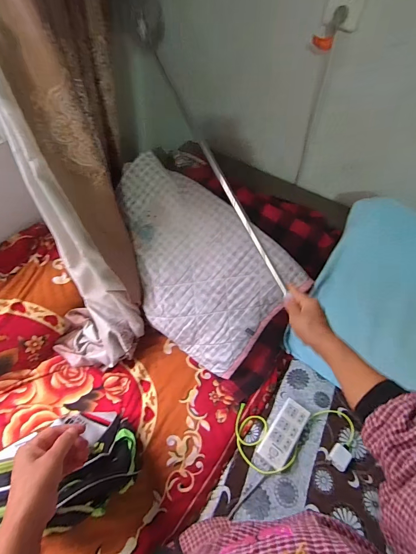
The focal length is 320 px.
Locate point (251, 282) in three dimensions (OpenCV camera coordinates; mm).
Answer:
(128, 17, 957)

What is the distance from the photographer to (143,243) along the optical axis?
1.01 m

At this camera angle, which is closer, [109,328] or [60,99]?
[60,99]

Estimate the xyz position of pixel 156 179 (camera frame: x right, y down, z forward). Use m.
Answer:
(-0.158, -0.301, 0.998)

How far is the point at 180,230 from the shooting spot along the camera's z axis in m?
0.98

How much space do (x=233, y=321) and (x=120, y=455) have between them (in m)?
0.46

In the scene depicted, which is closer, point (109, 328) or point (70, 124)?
point (70, 124)

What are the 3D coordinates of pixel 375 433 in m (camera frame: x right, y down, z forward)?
(0.198, 0.185, 0.383)

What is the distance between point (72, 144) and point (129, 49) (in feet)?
2.19

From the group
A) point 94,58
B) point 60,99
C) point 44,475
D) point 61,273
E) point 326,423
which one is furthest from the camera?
point 61,273

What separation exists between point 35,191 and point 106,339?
45.4cm

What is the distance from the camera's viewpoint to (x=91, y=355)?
1.01 metres

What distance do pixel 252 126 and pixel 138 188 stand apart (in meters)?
0.44

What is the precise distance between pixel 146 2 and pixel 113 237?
62.5 cm

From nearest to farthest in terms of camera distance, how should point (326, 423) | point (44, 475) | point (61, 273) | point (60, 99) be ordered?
point (44, 475), point (60, 99), point (326, 423), point (61, 273)

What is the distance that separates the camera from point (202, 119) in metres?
1.14

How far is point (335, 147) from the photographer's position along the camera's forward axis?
97.5 centimetres

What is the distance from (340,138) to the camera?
3.125 feet

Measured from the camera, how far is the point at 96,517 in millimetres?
722

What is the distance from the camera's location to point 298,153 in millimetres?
1043

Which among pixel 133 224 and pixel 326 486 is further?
pixel 133 224

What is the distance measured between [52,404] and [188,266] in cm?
55.5

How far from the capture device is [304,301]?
561mm
